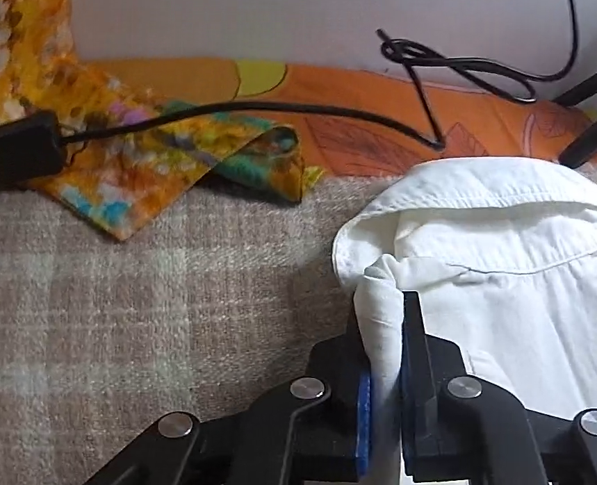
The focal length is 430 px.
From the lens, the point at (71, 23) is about 7.0 in away.
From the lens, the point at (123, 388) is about 5.0 in away.
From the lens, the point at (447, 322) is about 5.6 in away.
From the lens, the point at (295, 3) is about 7.6 in away.
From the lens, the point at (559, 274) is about 6.3 in away.
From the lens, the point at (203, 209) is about 6.4 in away.
